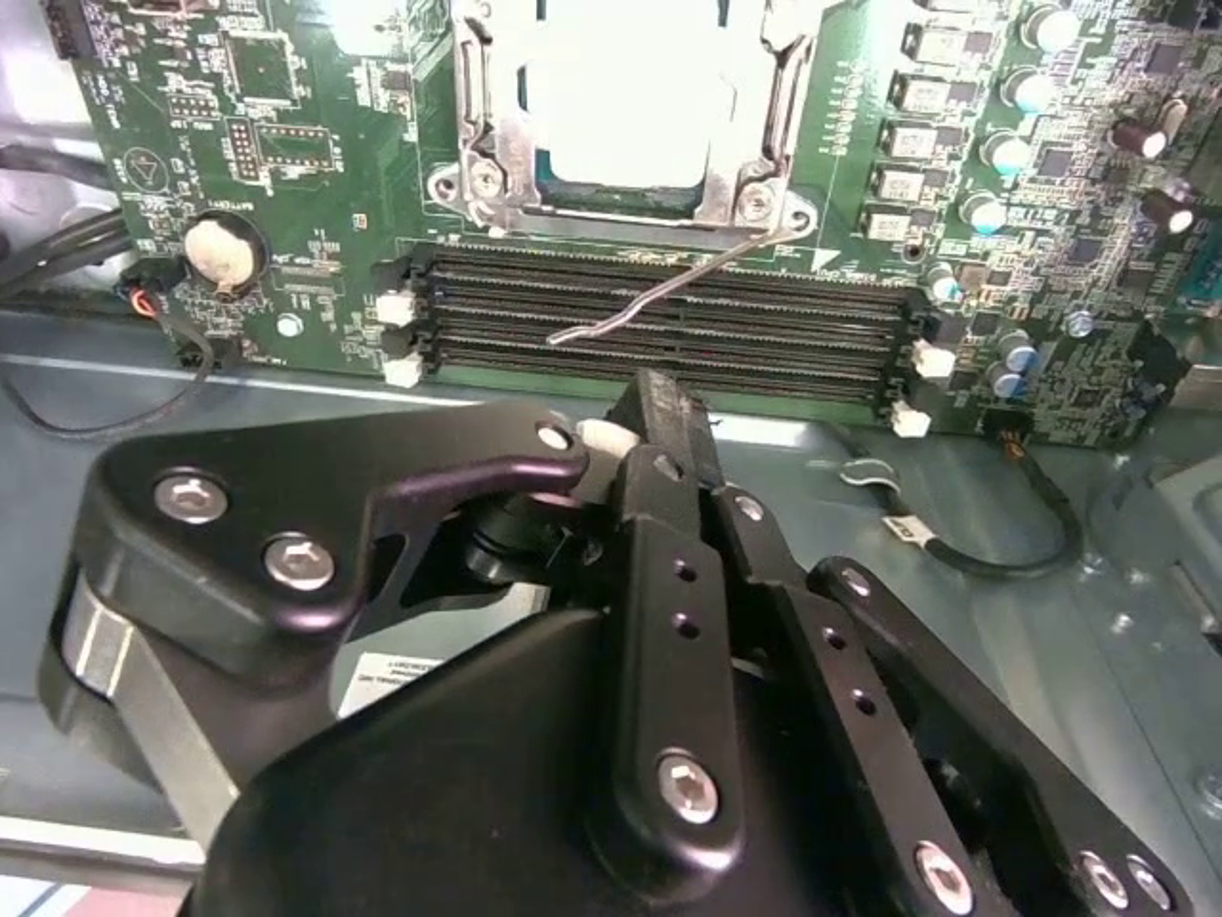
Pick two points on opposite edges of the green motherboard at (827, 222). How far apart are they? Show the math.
Real size ~ 29.6 cm
Opposite edges: (128, 222), (1209, 222)
Size in pixels = 1209 - 128 = 1081 px
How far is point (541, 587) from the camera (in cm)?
11.4
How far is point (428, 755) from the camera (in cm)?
6.3
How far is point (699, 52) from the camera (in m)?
0.172
